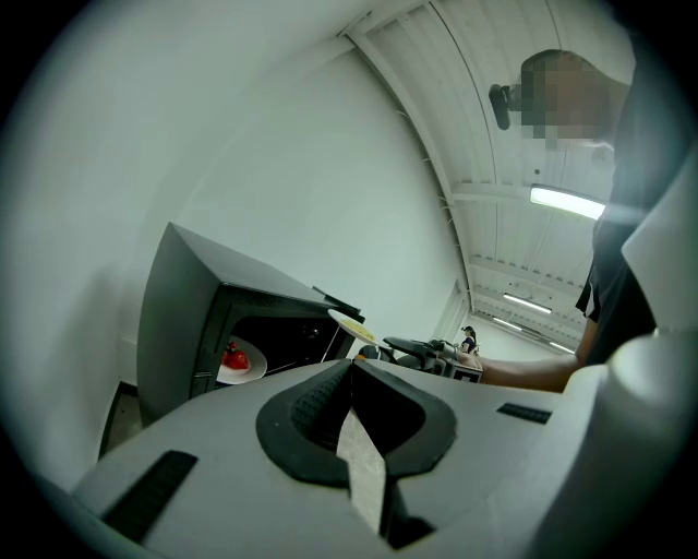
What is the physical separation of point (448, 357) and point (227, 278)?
14.23 inches

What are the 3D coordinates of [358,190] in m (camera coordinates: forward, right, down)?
(1.063, 0.063, -0.614)

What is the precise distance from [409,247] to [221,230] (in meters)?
1.560

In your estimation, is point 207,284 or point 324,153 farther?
point 324,153

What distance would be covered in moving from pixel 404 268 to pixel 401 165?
0.986m

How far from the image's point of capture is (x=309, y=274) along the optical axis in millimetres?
1008

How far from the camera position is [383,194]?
1.218 m

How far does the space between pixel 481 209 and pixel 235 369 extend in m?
2.703

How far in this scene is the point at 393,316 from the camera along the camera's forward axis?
1.769m

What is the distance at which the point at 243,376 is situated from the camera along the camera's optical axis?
0.773ft

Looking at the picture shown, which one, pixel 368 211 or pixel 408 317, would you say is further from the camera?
pixel 408 317

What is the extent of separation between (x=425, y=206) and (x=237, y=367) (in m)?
2.004

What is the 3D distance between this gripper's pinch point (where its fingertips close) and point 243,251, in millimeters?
843

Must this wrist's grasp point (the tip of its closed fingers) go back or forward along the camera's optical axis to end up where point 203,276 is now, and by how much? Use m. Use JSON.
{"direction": "forward", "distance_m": 0.032}

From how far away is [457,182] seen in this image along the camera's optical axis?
1653mm

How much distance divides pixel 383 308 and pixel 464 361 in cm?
136.7

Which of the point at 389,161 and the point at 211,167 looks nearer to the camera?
the point at 211,167

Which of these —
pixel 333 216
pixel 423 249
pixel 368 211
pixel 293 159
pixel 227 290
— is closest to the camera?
pixel 227 290

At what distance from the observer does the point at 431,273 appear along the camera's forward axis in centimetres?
211.5

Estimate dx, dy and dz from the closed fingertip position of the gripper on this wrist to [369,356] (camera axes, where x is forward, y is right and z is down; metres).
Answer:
(1.427, 0.190, 0.718)

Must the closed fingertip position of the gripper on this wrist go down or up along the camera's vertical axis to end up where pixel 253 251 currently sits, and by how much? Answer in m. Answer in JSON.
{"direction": "up", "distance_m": 0.192}

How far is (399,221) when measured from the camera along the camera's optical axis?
1.423m

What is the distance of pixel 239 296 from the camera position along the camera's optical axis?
0.148 metres

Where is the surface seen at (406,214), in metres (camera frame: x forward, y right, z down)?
(1.461, 0.542, -0.611)

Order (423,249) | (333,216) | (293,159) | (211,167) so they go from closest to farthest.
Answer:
(211,167) → (293,159) → (333,216) → (423,249)

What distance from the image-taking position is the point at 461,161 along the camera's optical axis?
1364 mm

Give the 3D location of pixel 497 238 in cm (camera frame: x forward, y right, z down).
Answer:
(197.1, 226.4, -61.4)
